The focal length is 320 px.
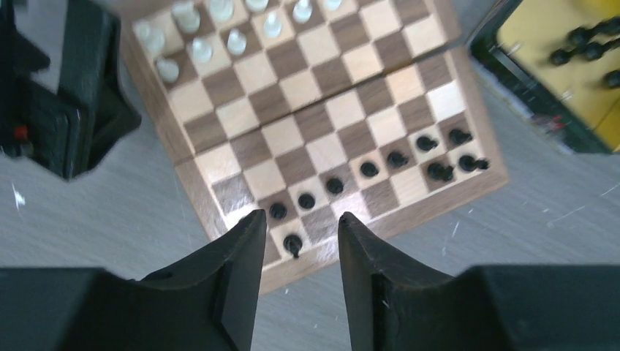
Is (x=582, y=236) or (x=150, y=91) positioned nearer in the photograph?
(x=150, y=91)

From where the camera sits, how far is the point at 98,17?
0.147m

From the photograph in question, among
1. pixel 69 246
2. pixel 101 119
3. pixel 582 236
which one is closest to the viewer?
pixel 101 119

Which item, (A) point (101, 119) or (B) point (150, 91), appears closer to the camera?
(A) point (101, 119)

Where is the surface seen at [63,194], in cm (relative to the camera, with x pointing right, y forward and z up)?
(-23.0, 29.7, -1.4)

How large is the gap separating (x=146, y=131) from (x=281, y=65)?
14.3 cm

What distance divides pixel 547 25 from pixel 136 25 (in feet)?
1.304

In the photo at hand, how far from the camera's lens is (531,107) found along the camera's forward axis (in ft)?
1.010

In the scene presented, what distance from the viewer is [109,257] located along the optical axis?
0.306m

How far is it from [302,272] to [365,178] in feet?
0.348

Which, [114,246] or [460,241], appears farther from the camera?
[460,241]

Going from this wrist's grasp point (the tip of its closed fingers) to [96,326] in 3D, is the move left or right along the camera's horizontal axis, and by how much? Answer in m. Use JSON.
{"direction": "left", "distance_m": 0.021}

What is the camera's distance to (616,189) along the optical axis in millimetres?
348

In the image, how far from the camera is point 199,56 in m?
0.268

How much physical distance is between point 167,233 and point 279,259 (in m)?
0.114

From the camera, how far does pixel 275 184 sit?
0.943 feet

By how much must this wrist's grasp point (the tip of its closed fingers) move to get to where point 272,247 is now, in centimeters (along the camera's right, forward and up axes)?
(-2.8, 14.4, -4.5)

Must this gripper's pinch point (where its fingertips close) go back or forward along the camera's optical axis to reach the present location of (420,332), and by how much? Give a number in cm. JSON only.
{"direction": "back", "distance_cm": 9.7}

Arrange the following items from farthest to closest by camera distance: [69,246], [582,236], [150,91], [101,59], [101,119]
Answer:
1. [582,236]
2. [69,246]
3. [150,91]
4. [101,119]
5. [101,59]

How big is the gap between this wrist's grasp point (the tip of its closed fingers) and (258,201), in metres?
0.144

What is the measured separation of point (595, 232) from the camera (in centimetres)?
35.0

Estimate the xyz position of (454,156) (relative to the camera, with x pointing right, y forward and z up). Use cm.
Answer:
(14.2, 30.1, 2.2)

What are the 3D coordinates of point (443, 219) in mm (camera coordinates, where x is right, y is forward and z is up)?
(145, 333, -42)

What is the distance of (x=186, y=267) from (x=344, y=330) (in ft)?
0.972

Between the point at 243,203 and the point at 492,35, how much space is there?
0.857 ft

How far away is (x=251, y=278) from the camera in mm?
111

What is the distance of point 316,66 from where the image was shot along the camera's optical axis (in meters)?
0.280
